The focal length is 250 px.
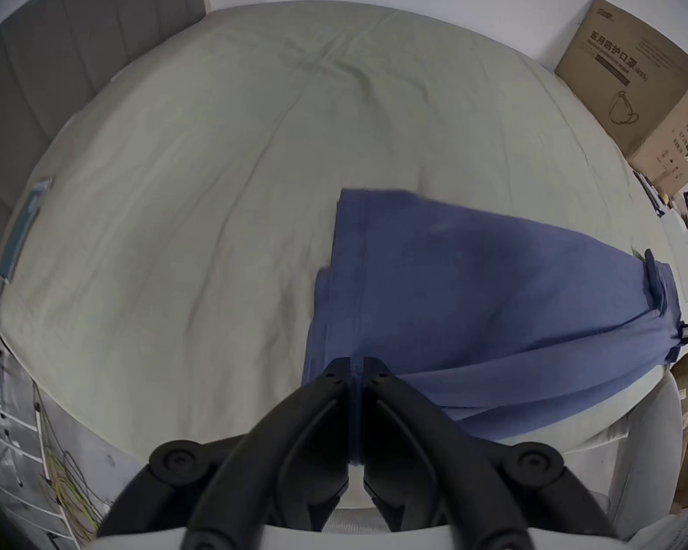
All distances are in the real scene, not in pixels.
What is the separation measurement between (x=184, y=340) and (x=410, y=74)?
16.74 inches

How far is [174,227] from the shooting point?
166mm

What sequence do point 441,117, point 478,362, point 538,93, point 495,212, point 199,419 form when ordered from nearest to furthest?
1. point 199,419
2. point 478,362
3. point 495,212
4. point 441,117
5. point 538,93

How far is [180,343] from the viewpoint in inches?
5.37

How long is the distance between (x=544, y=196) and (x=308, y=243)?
0.883 ft

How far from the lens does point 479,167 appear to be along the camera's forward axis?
21.9 cm

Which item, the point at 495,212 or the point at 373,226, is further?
the point at 495,212

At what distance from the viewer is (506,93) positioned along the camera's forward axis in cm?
31.3

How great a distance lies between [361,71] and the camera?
27.3 cm

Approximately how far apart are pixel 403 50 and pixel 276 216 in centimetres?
42.5

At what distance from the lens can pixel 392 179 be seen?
19.9 centimetres

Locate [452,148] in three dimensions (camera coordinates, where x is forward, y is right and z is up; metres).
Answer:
(0.225, 0.115, 0.133)

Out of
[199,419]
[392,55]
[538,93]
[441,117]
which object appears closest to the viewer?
[199,419]

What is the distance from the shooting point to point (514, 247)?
6.91 inches

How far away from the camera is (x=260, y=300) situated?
15.2cm

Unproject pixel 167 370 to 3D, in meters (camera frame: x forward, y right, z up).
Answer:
(0.129, -0.113, -0.063)

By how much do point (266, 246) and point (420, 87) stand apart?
0.305m

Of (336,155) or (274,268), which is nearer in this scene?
(274,268)

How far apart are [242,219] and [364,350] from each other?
0.125m

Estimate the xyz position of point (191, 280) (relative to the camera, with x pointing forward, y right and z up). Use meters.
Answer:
(0.152, -0.104, -0.006)

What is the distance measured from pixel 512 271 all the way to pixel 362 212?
12.7 cm

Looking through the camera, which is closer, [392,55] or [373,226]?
[373,226]

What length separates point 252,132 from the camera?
0.208 m
